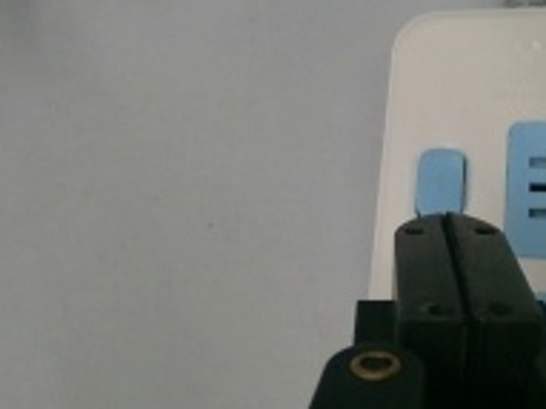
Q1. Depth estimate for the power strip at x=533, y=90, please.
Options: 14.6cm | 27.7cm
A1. 14.6cm

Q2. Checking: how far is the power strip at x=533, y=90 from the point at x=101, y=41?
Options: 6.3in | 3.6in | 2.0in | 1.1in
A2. 6.3in

